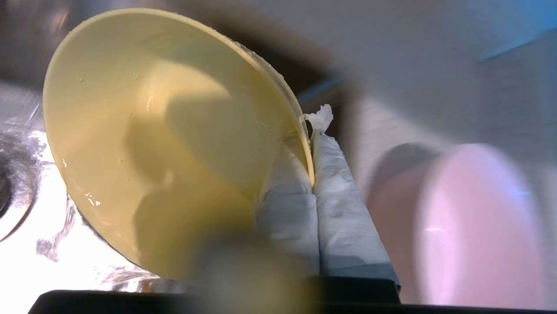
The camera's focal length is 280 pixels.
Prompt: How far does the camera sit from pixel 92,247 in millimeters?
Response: about 281 mm

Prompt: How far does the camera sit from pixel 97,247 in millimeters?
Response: about 284 mm

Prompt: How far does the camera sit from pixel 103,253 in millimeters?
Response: about 284 mm

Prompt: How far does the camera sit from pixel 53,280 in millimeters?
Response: about 257 mm

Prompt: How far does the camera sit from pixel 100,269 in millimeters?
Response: about 278 mm

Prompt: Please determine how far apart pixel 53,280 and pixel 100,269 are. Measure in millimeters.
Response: about 36 mm

